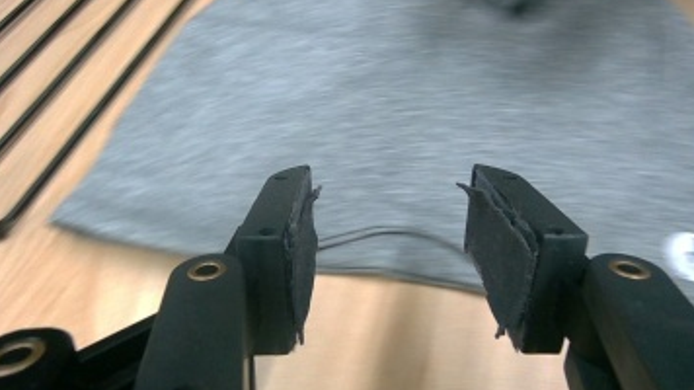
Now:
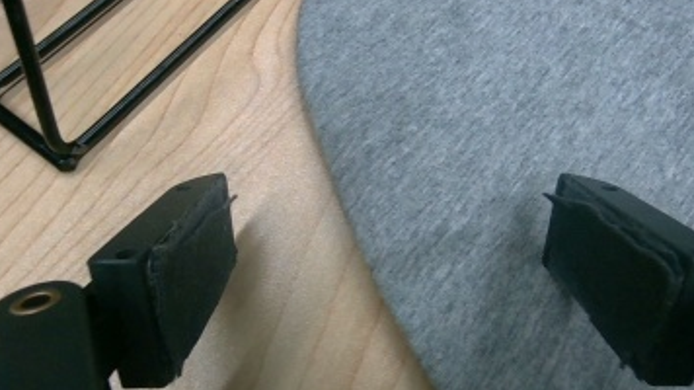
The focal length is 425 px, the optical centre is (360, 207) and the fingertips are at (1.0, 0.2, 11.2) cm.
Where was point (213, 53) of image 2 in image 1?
[85, 149]
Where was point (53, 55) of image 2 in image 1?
out of view
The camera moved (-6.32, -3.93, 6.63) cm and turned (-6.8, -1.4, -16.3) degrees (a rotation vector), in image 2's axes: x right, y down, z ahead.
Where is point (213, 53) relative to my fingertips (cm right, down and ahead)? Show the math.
Same point in image 1: (85, 149)
Lens distortion: small
Without the rotation = (85, 149) rotated by (6.8, 1.4, 16.3) degrees = (125, 23)
Disparity in x = 125 - 213 = -88 px
Pixels from centre = 125 - 360 = -235 px
Depth = (focal length * move right - pixels from centre * move ahead) / disparity = (425 * (-6.32) - (-235) * 6.63) / (-88) = (-2686 - (-1558.05)) / (-88) = -1127.95 / (-88) = 12.8 cm
Right of the camera = (x - centre x) * depth / focal length = (213 - 360) * 12.8 / 425 = -4.4 cm
Down from the camera = (y - centre y) * depth / focal length = (53 - 207) * 12.8 / 425 = -4.6 cm
From the fingertips = (right, down, depth) - fingertips = (-4.4, -4.6, 12.8) - (1.0, 0.2, 11.2) = (-5.4, -4.8, 1.6) cm
Between the fingers? no
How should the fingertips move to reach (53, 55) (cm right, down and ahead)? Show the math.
Same point in image 1: out of view, so can't triangulate
Depth ~ 12.4 cm
Right of the camera ~ -9.1 cm
Down from the camera ~ -4.5 cm
From the fingertips = (right, down, depth) - fingertips = (-9.1, -4.5, 12.4) - (1.0, 0.2, 11.2) = (-10.1, -4.7, 1.2) cm
Between the fingers? no
